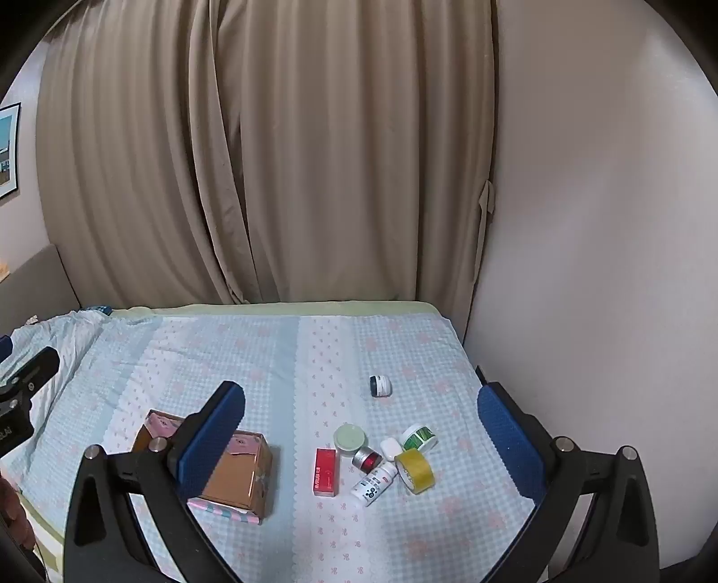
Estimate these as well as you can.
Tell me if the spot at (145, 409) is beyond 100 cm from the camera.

No.

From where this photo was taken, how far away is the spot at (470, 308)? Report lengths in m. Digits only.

1.022

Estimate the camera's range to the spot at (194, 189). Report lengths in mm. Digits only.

754

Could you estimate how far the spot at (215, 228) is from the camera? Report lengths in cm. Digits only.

83.2

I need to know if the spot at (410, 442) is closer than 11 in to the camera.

No.

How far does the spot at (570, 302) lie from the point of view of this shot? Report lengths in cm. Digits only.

50.1

